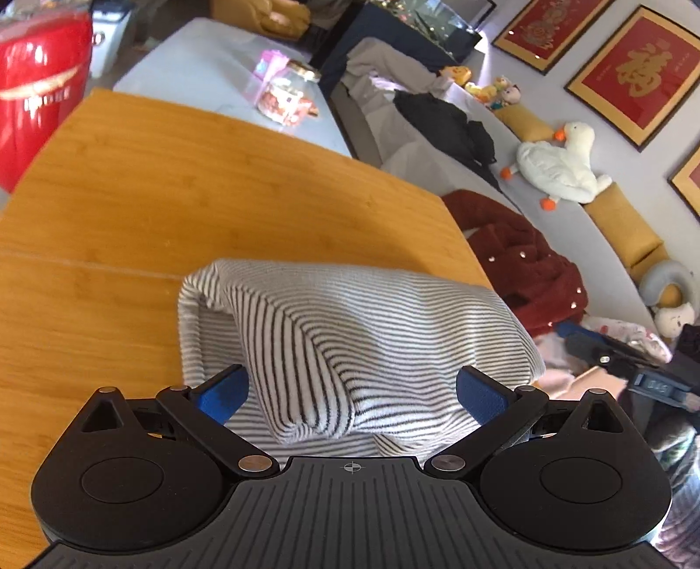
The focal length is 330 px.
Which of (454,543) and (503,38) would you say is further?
(503,38)

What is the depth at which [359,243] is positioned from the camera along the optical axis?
345 mm

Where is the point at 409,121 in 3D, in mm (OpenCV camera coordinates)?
(277, -789, 1390)

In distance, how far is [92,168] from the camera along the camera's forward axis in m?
0.20

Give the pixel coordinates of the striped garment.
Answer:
(350, 315)

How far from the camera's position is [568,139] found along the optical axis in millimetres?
1388

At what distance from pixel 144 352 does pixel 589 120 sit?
216.8cm

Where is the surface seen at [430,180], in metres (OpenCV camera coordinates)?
(0.304, -0.415, 1.179)

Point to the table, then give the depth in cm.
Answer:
(175, 197), 23.9 cm

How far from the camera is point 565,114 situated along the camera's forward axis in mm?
1470

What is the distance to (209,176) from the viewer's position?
10.85 inches

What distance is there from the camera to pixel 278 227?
0.946ft

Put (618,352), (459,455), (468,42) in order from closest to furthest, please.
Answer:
(459,455)
(618,352)
(468,42)

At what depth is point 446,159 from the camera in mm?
1247

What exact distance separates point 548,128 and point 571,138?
20.5 centimetres

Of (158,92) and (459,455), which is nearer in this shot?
(459,455)

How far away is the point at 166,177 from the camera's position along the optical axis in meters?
0.24

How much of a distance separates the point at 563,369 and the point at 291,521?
2.861 feet

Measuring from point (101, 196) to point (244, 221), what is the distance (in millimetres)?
128
